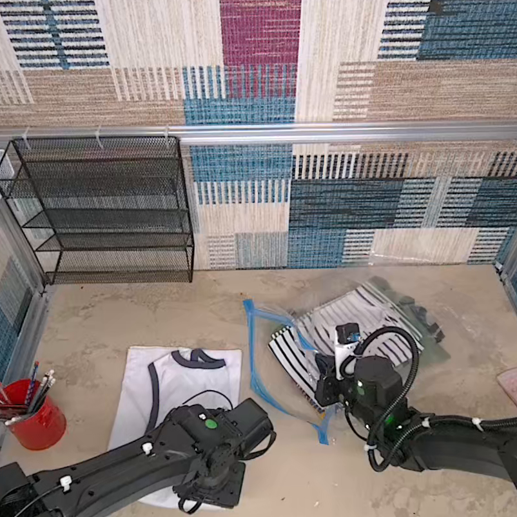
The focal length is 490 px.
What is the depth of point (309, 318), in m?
1.074
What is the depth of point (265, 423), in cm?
69.0
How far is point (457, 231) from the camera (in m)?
1.191
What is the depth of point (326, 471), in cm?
91.5
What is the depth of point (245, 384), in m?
1.024
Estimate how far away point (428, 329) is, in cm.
108.5
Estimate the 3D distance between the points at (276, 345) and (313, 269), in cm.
31.5
